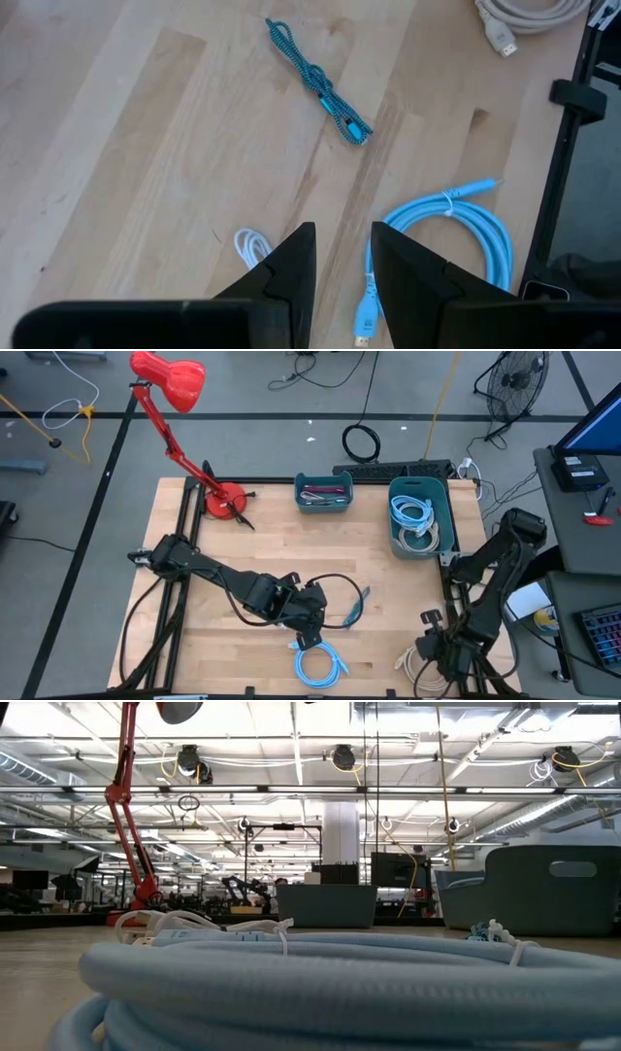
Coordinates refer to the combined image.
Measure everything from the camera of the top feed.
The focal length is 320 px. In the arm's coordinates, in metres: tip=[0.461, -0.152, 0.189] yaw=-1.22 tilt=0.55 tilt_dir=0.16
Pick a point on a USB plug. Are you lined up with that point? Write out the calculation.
USB plug: at (364, 323)
Spot straight below the gripper: (301, 235)
Gap right in the image ≈ 0.053 m
Gap up in the image ≈ -0.075 m
Image right, in the arm's axes = (cos(yaw), sin(yaw)) = (cos(-1.22), sin(-1.22)) = (0.344, -0.939)
Image up, in the arm's axes = (-sin(yaw), cos(yaw)) = (0.939, 0.344)
Move = gap right · image right + gap up · image up = 0.053 · (0.344, -0.939) + (-0.075) · (0.939, 0.344) = (-0.052, -0.076) m
Goal = tip + move = (0.461, -0.152) + (-0.052, -0.076) = (0.409, -0.228) m
Distance to move = √((-0.052)² + (-0.076)²) = 0.092 m
Lined up (within 0.02 m)? 0.092 ≥ 0.02, so no
